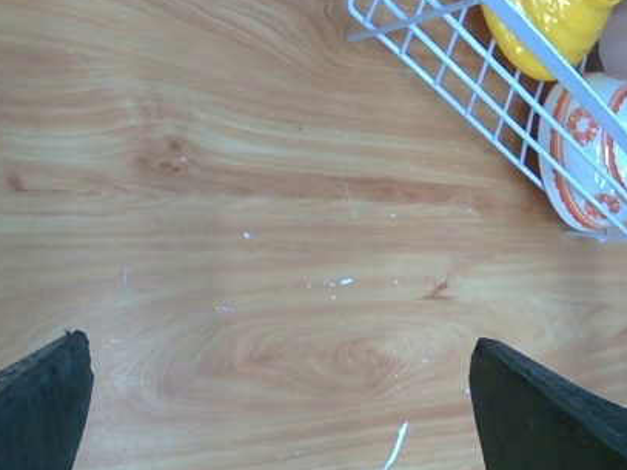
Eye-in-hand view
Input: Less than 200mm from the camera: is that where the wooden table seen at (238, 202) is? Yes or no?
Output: no
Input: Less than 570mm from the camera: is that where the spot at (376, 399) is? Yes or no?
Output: yes
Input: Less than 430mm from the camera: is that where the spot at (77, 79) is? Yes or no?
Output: yes
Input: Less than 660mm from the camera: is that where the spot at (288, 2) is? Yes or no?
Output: yes
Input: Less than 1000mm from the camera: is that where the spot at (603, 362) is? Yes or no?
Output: yes
